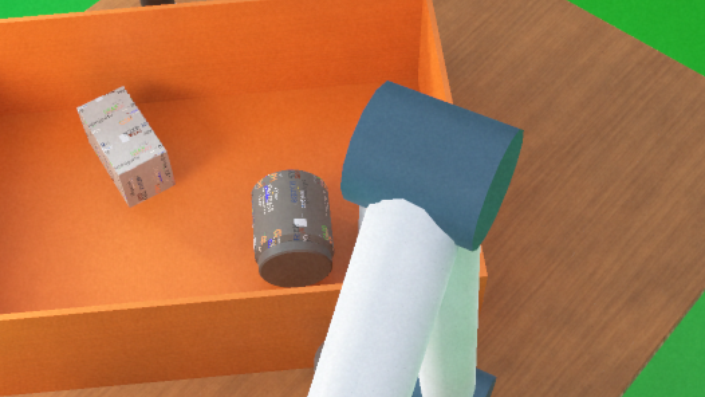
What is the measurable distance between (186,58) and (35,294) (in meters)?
0.340

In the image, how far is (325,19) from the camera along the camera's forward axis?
1237 mm

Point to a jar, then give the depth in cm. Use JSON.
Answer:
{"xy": [292, 228], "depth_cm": 111.3}

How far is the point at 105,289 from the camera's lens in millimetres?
1176

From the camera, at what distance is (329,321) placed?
103.5cm

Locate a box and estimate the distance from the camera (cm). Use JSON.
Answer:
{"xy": [126, 146], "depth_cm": 120.2}

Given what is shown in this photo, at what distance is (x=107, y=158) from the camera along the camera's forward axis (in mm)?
1196

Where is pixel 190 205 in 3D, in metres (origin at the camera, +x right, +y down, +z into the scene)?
(-0.196, 0.009, 1.239)

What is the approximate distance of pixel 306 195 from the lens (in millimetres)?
1143

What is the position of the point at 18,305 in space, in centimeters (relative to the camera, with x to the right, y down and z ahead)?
(-38.4, 12.2, 116.5)

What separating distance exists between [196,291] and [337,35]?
1.175 feet

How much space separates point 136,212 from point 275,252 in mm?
224

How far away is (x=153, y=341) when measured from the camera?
103.4 cm

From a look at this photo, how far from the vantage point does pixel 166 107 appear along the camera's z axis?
1.325m

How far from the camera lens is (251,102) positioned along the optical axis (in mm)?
1328
